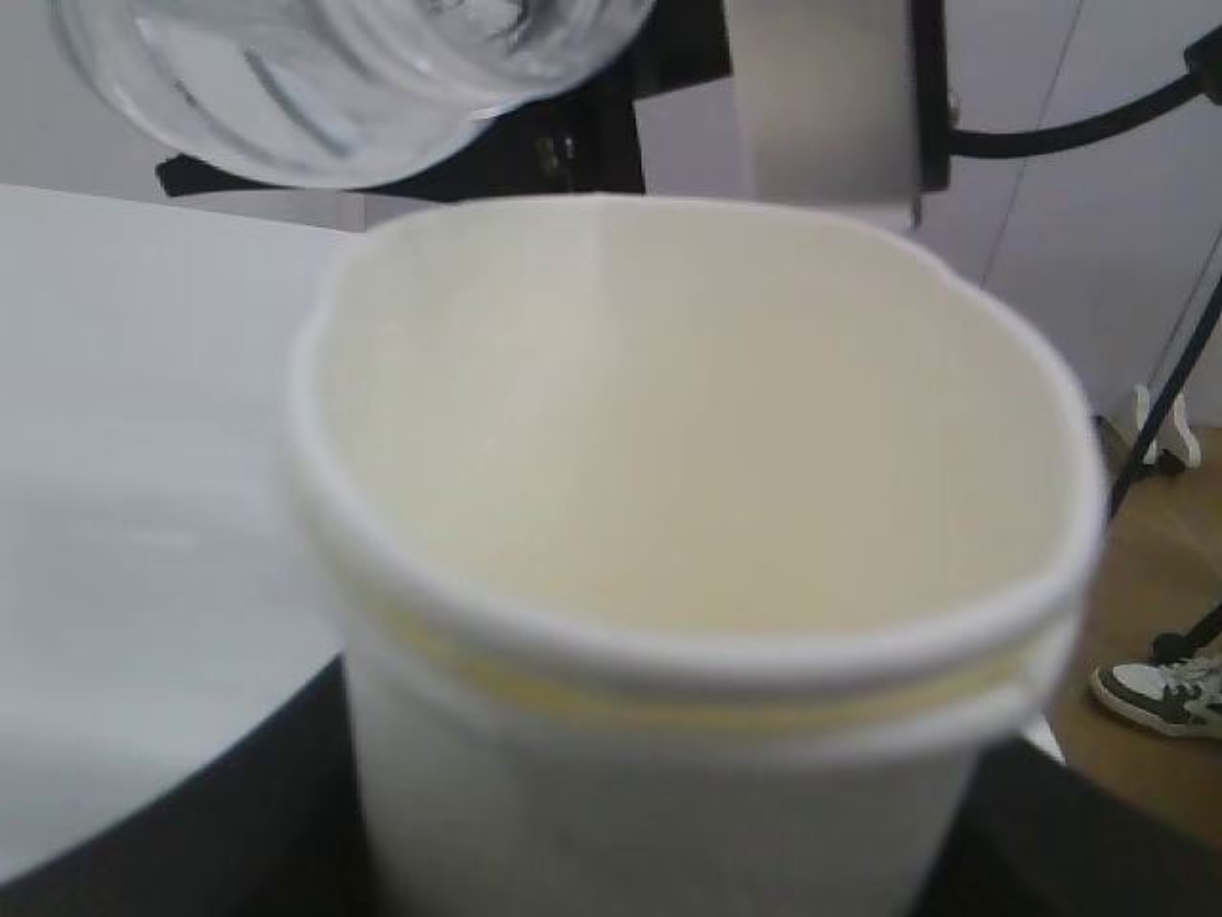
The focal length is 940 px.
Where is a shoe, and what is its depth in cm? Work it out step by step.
Pixel: (1173, 698)
Edge pixels: (1156, 667), (1156, 730)
Size in the image = 730 − 667 = 63 px
Physical size ≈ 9.4 cm
Depth = focal length × physical size ÷ size in the image = 940 × 9.4 ÷ 63 = 140.3 cm
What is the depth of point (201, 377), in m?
0.36
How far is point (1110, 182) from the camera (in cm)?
177.7
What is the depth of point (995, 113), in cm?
168.8
